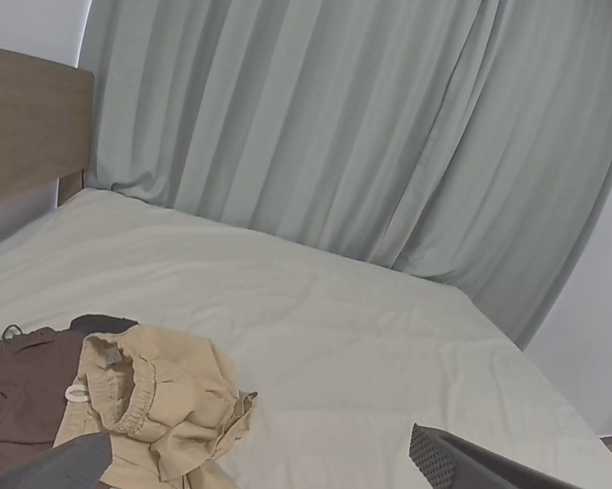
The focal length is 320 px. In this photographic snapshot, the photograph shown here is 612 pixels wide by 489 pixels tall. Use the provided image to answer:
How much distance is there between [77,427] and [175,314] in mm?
374

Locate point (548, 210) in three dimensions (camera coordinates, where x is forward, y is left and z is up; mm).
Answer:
(1645, -1394, 215)

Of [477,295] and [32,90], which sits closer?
[32,90]

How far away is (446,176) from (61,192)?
5.684 ft

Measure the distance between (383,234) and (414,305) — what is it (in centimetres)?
41.2

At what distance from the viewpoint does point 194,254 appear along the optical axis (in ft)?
3.149

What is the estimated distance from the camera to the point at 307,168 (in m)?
1.357

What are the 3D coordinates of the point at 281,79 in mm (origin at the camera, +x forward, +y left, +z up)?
(1198, 81, 650)

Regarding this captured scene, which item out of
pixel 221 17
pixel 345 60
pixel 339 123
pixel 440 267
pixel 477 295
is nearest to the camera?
pixel 221 17

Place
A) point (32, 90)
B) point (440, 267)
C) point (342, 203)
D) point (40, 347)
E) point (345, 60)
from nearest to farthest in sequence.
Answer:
point (40, 347), point (32, 90), point (345, 60), point (342, 203), point (440, 267)

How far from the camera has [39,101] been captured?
69.0cm

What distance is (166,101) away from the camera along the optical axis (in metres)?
1.126

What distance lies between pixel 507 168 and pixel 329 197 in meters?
0.937

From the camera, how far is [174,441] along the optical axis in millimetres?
313

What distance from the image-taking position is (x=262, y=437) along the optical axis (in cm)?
45.5

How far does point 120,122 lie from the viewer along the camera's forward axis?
1081mm

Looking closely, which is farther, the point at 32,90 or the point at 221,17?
the point at 221,17

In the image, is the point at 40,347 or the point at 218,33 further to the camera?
the point at 218,33

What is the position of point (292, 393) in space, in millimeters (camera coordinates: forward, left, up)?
(569, 20, -282)

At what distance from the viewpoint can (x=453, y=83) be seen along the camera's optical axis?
4.294ft

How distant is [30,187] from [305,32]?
113.1cm

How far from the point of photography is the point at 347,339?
83.1 cm

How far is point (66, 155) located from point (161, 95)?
1.394 feet
